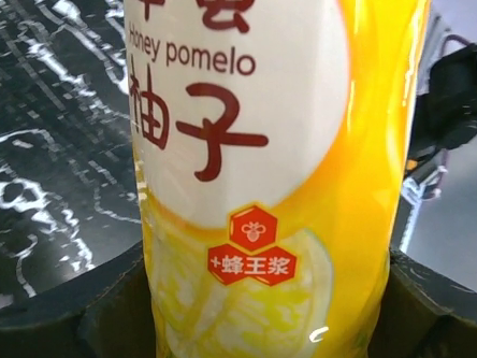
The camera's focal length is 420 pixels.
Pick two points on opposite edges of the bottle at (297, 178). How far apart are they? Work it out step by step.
Physical size ≈ 5.2 cm
Edge pixels: (136, 178), (401, 178)
Size in the image = 401 − 136 = 265 px
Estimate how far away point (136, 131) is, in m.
0.079
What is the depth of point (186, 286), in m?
0.084
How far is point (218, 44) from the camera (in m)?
0.063
